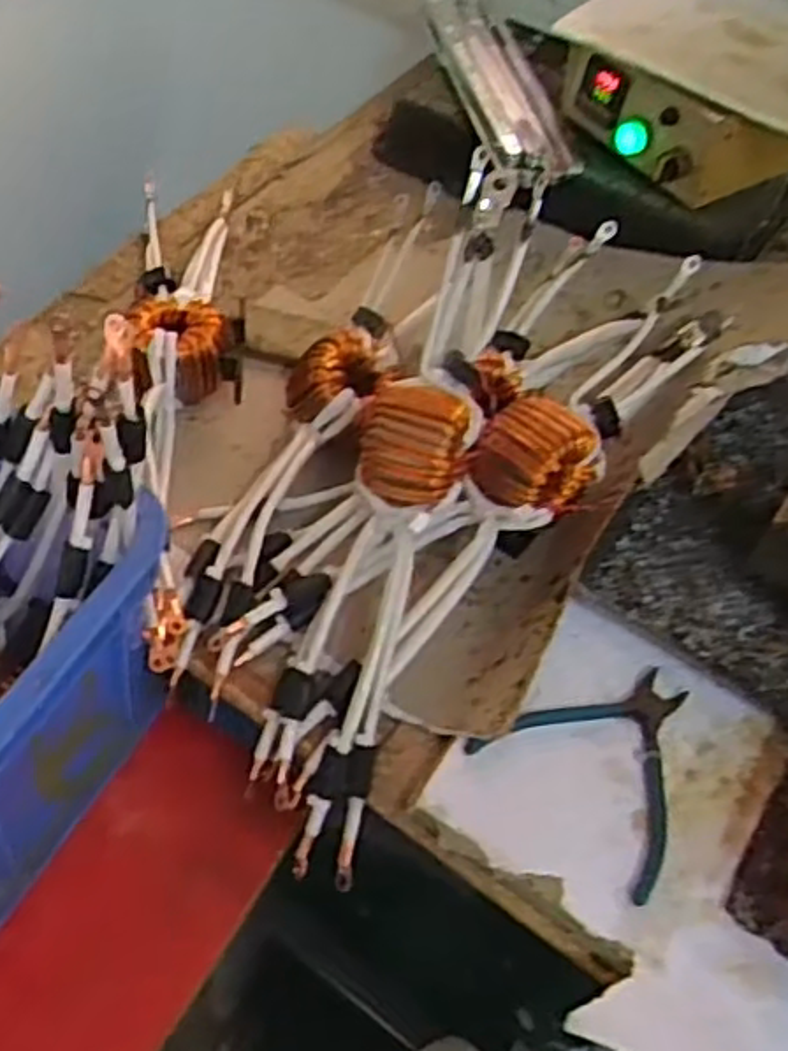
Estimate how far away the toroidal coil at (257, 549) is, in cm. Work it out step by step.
Opposite edges: (373, 311), (170, 687)
True size ≈ 30.4 cm
Size in the image = √((373 − 170)² + (687 − 311)²) = 427 px
Focal length ≈ 1020 px
Distance = focal length × true size ÷ size in the image = 1020 × 30.4 ÷ 427 = 72.6 cm
